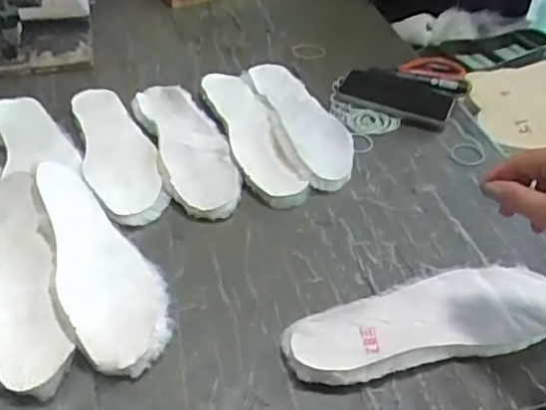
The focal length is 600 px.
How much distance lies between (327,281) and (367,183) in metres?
0.162

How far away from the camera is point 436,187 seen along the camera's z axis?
71.4 cm

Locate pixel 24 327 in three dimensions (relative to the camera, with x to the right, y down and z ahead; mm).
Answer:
(-222, 110, 537)

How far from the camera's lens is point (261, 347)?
0.563m

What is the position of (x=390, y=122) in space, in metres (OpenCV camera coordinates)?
(0.157, -0.109, 0.805)

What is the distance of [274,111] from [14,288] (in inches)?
15.04

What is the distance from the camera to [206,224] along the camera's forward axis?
0.674 meters

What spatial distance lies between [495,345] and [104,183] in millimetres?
449

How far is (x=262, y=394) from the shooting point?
520mm

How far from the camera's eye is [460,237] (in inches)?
26.26

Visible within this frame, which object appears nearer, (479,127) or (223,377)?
(223,377)

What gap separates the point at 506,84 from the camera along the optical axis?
0.912m

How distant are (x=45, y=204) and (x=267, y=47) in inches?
18.90

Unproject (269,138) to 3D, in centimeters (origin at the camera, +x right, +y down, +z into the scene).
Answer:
(-0.5, -8.2, 75.0)

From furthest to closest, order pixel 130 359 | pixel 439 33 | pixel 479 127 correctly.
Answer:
pixel 439 33 → pixel 479 127 → pixel 130 359

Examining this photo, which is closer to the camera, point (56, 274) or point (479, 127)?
point (56, 274)

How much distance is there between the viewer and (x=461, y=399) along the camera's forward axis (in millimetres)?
524

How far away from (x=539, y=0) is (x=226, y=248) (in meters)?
0.853

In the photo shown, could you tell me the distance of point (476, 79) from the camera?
0.896m

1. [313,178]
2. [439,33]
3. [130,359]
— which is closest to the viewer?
[130,359]

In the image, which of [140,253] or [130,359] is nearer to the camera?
[130,359]

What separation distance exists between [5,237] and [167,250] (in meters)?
0.166

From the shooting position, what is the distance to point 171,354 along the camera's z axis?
0.538 m
